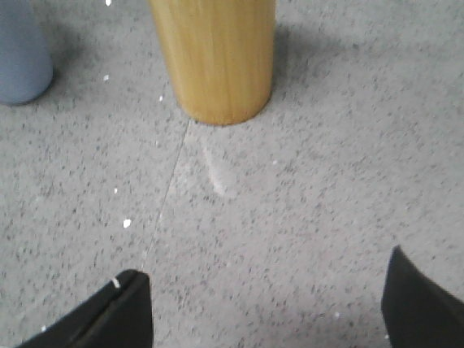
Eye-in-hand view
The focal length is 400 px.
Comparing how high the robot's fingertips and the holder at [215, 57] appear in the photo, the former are lower.
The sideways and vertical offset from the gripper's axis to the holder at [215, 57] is 1.2 inches to the left and 2.3 inches up.
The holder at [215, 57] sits 7.0 inches from the gripper's fingertips.
